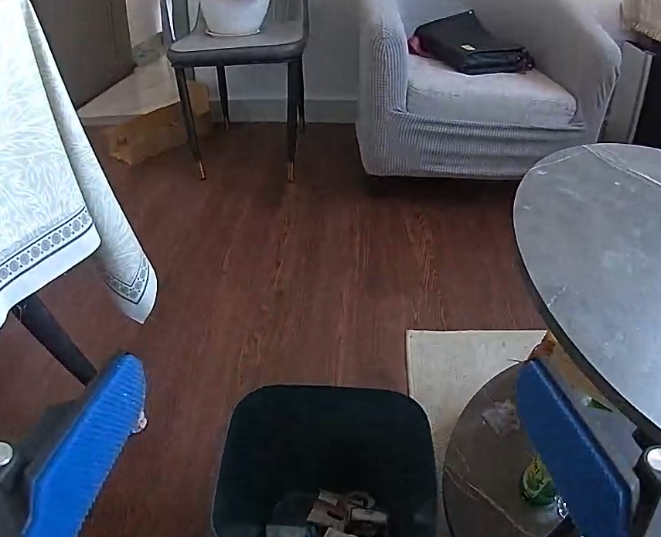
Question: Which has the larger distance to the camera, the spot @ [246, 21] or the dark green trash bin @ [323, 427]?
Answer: spot @ [246, 21]

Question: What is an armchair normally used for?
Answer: It is used for one person to sit and relax in.

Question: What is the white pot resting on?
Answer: A chair with dark legs

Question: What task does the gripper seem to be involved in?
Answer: It seems to be tidying a room by collecting litter in a bin.

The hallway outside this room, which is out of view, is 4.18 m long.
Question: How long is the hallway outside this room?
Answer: 4.18 m

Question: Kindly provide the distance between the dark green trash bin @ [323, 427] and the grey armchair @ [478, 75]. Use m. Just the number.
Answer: 1.053

